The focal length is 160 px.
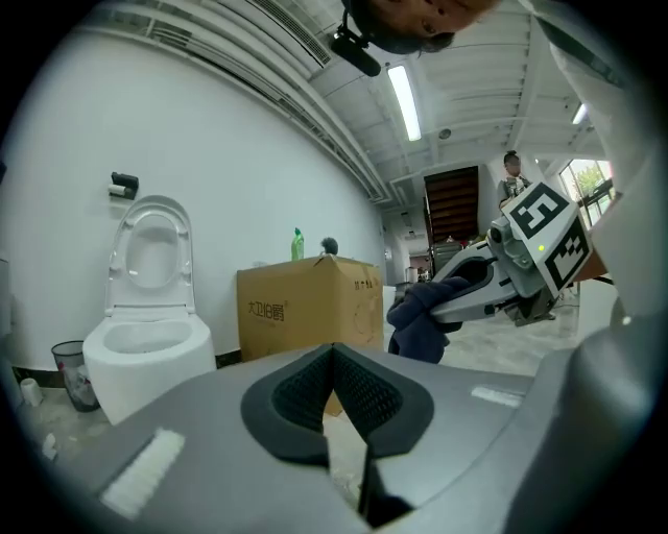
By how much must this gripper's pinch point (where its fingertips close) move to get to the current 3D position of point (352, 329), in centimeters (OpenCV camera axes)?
(6.2, 20.1, 49.5)

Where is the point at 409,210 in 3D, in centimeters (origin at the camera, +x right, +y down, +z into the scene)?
(228.7, -170.6, 441.6)

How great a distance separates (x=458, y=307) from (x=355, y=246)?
100.27 inches

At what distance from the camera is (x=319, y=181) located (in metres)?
1.967

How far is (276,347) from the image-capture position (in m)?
0.689

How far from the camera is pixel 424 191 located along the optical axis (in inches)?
135.47

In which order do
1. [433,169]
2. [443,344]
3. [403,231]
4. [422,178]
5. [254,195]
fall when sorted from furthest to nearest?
[403,231], [422,178], [433,169], [254,195], [443,344]

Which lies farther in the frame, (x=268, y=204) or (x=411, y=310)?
(x=268, y=204)

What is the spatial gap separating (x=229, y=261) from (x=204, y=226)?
0.280 metres

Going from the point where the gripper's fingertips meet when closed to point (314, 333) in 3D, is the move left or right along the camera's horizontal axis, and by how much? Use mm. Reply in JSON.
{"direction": "left", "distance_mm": 84}

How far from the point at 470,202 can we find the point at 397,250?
2624 millimetres

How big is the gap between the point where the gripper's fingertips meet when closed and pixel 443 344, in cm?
14.7

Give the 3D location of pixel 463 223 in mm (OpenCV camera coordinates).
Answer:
(3531, -1155, 3537)

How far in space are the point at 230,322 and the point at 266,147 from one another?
1.578m

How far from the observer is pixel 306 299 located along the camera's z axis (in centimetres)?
59.8

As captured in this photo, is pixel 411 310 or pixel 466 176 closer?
pixel 411 310

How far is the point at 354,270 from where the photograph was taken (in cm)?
67.6

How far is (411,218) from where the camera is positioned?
15.102ft

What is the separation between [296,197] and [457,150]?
10.602 ft

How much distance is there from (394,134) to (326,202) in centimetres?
171.7

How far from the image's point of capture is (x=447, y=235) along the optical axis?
12.869 feet

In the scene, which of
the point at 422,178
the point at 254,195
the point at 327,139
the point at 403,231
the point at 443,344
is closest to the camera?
the point at 443,344

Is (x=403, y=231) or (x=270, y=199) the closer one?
(x=270, y=199)

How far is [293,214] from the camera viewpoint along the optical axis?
152.1cm

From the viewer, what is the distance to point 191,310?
0.510 m

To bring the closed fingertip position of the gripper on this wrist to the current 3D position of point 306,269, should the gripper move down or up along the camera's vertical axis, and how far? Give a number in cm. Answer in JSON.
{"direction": "up", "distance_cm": 3.8}

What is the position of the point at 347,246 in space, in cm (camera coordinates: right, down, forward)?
(18.8, -29.5, 240.5)
